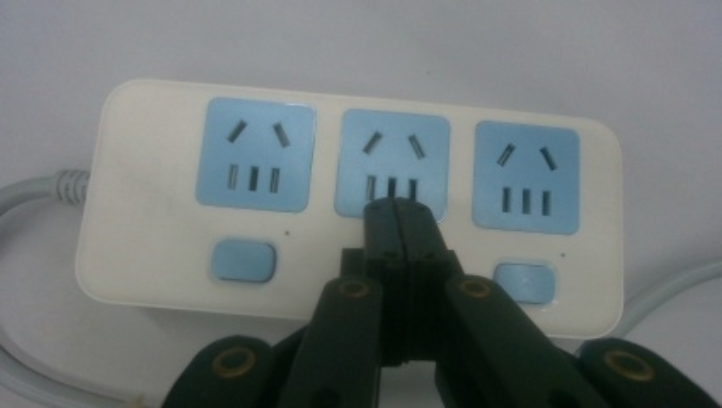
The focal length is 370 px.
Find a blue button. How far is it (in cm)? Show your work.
Pixel: (244, 259)
Edge pixels: (211, 257), (274, 263)
Span in pixels = √((274 - 211)² + (263 - 257)²) = 63 px
Actual span ≈ 1.7 cm
Distance from the camera = focal length × actual span / span in pixels = 370 × 1.7 / 63 = 10.0 cm
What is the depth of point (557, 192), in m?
0.11
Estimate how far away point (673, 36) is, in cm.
16.0
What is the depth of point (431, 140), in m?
0.12
